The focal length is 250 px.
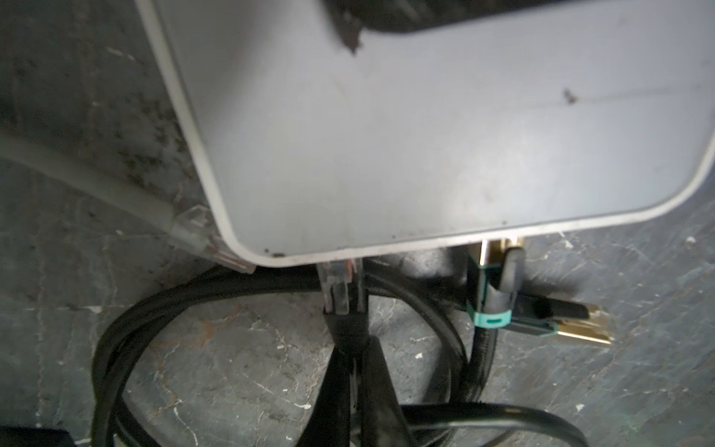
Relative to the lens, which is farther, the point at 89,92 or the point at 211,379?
the point at 211,379

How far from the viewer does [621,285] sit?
0.10m

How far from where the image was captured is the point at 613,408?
5.13 inches

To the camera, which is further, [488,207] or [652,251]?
[652,251]

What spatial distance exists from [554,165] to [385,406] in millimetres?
65

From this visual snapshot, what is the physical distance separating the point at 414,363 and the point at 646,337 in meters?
0.10

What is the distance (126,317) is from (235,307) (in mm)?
35

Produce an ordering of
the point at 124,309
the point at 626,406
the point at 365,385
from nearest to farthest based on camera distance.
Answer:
the point at 365,385
the point at 124,309
the point at 626,406

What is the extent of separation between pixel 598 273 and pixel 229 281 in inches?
5.16

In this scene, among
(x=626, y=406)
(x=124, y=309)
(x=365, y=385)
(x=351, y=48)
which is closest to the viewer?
(x=351, y=48)

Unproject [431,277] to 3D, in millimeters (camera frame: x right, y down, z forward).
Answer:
(27, 22, 91)

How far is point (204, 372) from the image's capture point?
108 mm

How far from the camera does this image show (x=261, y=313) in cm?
9.5

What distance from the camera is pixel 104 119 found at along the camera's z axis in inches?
2.58

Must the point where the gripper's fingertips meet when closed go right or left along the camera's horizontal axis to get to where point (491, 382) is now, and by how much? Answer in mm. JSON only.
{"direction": "right", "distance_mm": 64}

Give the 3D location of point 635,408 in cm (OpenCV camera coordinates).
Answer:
(14.6, 9.6, 13.1)

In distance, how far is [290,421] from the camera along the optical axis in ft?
0.41

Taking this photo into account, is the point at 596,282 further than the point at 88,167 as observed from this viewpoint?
Yes

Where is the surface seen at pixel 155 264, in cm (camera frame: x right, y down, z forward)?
(-6.8, 1.7, 8.5)

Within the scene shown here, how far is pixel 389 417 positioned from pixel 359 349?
0.88 inches

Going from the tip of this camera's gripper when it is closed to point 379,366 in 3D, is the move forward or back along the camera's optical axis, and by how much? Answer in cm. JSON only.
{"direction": "back", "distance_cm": 1.8}

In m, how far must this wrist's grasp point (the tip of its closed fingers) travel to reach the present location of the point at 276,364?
0.04

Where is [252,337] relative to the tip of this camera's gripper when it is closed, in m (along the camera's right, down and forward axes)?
(-0.041, -0.004, 0.006)

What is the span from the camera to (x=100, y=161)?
70 mm

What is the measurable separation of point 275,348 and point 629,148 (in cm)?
12.2

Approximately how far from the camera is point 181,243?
7.9cm

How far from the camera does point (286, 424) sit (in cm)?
12.6
